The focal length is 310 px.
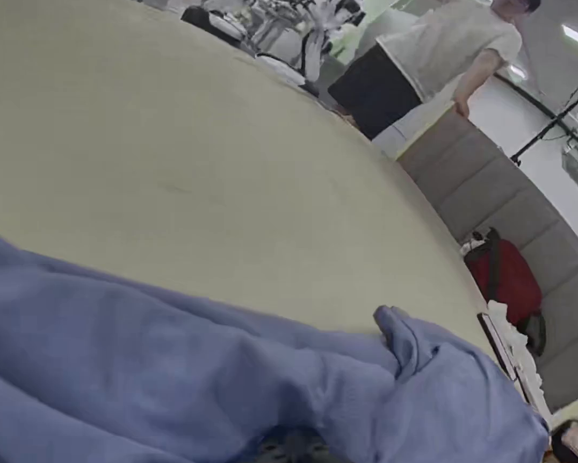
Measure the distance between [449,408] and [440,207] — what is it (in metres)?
1.027

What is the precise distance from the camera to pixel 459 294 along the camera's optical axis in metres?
0.520

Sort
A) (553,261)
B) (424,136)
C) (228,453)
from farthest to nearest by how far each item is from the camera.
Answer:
1. (424,136)
2. (553,261)
3. (228,453)

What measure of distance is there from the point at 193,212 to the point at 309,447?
0.490ft

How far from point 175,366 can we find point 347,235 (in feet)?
0.849

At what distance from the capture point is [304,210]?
0.960 feet

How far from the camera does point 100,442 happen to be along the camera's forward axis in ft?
0.192

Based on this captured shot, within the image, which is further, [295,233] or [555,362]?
[555,362]

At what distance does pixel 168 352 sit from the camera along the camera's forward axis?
0.089 meters

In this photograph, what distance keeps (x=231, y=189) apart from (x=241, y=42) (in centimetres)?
368.5

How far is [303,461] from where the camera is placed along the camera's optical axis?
0.230 ft

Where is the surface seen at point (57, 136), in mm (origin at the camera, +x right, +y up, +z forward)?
(-140, 67, 152)

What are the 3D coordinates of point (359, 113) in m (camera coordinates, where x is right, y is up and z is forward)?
(0.337, 0.598, 1.446)

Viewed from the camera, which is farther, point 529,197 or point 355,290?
point 529,197

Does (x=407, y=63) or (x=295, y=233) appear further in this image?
(x=407, y=63)

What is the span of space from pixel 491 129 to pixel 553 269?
6438 millimetres

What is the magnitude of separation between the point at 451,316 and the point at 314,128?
16.77 inches

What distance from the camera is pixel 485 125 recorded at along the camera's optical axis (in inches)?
221.35

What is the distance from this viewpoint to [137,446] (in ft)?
0.206

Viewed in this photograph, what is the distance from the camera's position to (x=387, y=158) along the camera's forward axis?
43.39 inches

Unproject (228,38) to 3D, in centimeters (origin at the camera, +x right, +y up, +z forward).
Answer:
(-65.0, 215.6, 296.9)

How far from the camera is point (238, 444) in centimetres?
7.9

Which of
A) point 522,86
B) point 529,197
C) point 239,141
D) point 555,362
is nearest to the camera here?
point 239,141
